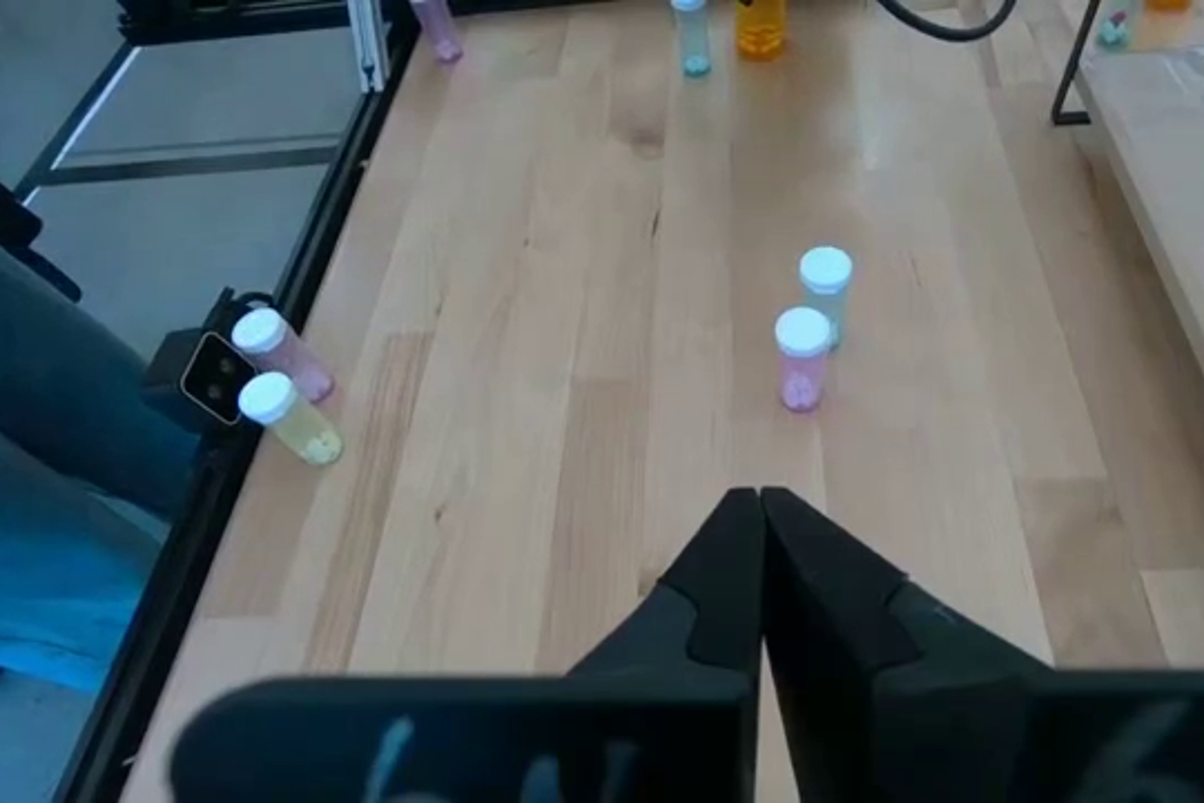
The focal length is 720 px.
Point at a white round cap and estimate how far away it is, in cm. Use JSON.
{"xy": [801, 326], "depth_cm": 35.4}
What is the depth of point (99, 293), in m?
1.780
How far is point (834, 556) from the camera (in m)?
0.080
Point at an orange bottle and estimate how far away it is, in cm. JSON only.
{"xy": [768, 36], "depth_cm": 56.7}
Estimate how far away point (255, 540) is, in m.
0.391
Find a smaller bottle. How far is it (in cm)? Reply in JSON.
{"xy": [277, 404], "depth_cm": 36.5}
